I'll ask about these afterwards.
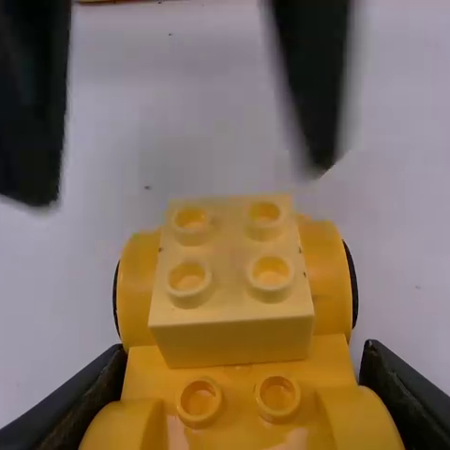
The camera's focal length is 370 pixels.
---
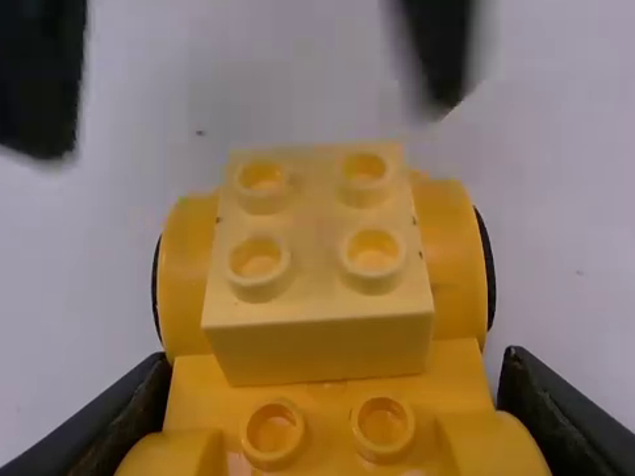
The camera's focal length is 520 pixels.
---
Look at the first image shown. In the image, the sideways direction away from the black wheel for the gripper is left.
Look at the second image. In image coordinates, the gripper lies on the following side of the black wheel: left.
